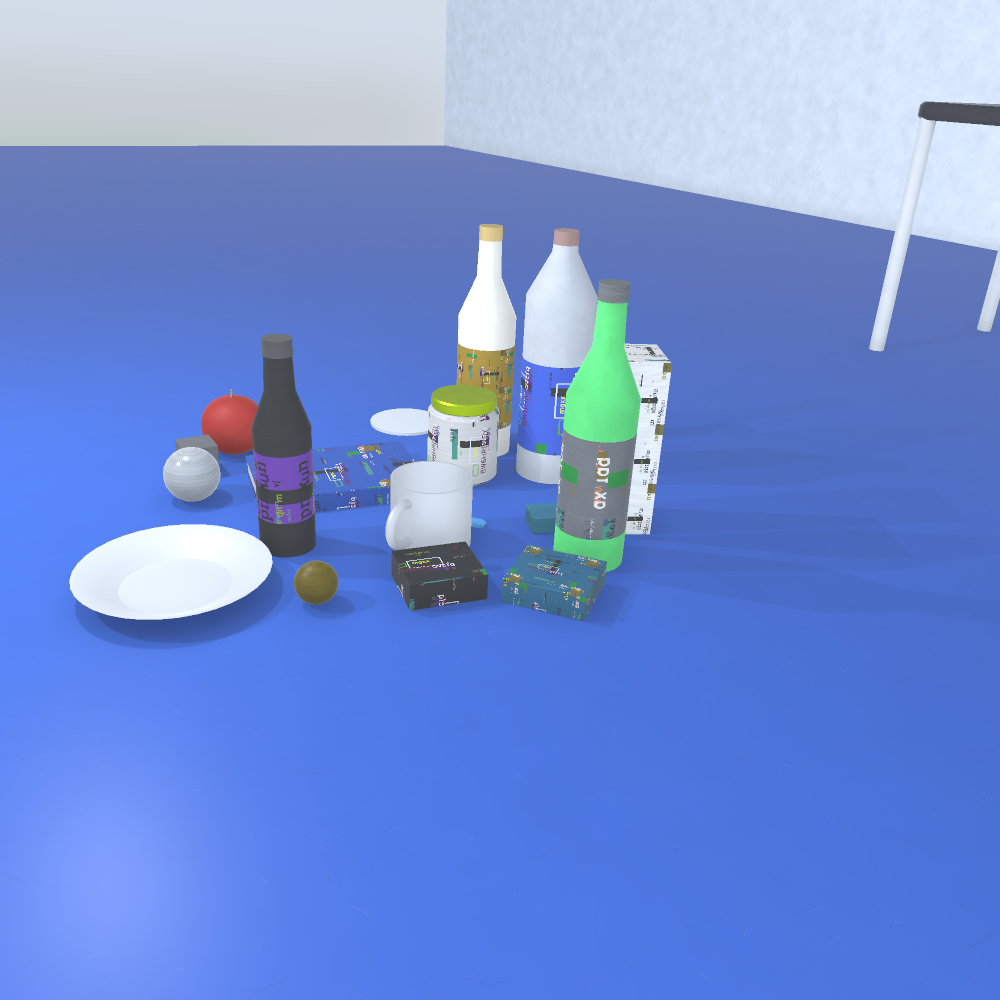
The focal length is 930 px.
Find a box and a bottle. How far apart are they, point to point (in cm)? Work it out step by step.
Box: at (554, 582), depth ~ 91.2 cm
Bottle: at (599, 439), depth ~ 92.3 cm
Gap in the image plane ~ 14.9 cm
Depth gap = 92.3 - 91.2 = 1.1 cm
Distance = sqrt(gap in the image plane**2 + depth gap**2) = sqrt(14.9**2 + 1.1**2) = 14.9 cm
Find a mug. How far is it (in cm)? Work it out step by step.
Pixel: (429, 510)
Edge pixels: (391, 505), (471, 505)
Apparent span = 471 - 391 = 80 px
Real span ~ 8.9 cm
Depth = focal length * real span / apparent span = 930 * 8.9 / 80 = 103.5 cm
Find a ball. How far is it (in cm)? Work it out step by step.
Pixel: (316, 582)
Edge pixels: (295, 589), (336, 575)
Apparent span = sqrt((336 - 295)**2 + (589 - 575)**2) = 43 px
Real span ~ 4.1 cm
Depth = focal length * real span / apparent span = 930 * 4.1 / 43 = 88.7 cm
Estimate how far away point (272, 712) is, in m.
0.76
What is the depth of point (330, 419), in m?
1.37
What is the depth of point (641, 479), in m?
1.04
